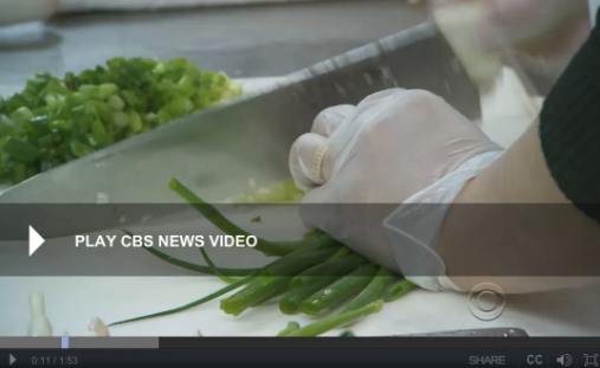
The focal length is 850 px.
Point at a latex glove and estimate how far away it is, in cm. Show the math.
Location: (389, 176)
Endpoints: (309, 226), (468, 120)
Size in pixels = √((468 - 309)² + (226 - 120)²) = 191 px
Real size ≈ 10.5 cm
Depth = focal length × real size / size in pixels = 850 × 10.5 / 191 = 46.7 cm
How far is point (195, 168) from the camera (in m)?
0.51
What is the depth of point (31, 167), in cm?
51.7
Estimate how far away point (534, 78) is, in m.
0.53
